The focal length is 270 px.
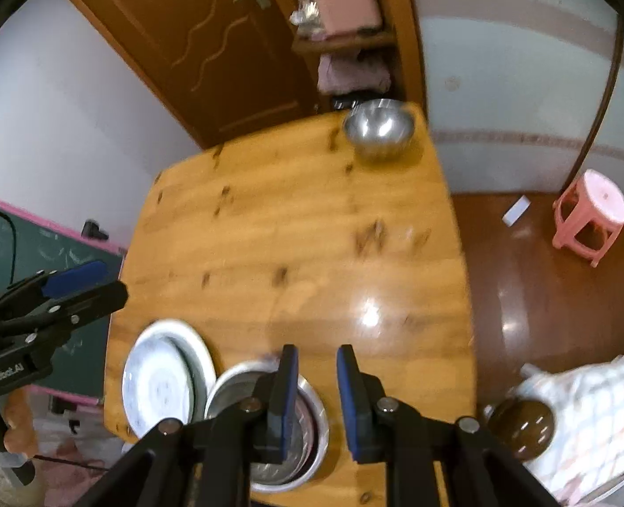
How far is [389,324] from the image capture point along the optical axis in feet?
0.959

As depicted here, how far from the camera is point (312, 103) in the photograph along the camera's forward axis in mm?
1376

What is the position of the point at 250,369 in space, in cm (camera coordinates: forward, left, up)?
(26.7, 6.7, -12.5)

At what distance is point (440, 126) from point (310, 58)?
76.5 cm

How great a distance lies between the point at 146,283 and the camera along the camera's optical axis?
1.527ft

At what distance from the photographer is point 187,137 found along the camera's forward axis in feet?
4.909

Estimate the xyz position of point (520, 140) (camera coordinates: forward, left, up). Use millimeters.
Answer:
(706, -753, 442)

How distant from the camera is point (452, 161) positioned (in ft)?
2.894

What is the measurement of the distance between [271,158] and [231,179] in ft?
0.290

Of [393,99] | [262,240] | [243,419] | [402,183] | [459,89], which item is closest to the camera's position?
[243,419]

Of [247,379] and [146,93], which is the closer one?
[247,379]

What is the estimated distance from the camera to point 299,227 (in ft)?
1.287

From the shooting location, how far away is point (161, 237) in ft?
1.660

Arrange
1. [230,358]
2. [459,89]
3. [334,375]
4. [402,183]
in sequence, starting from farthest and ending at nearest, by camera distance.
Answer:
1. [459,89]
2. [402,183]
3. [230,358]
4. [334,375]

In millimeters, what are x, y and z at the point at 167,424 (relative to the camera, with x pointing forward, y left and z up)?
(59, 43, -49)

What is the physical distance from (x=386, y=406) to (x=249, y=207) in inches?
16.34

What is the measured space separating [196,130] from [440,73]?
4.851ft

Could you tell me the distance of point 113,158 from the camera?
0.973 meters

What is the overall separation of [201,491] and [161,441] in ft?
0.077

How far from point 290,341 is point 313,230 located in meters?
0.156

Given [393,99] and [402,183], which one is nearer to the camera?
[402,183]

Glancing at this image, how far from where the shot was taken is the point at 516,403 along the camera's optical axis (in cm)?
29.5

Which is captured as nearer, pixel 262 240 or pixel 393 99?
pixel 262 240
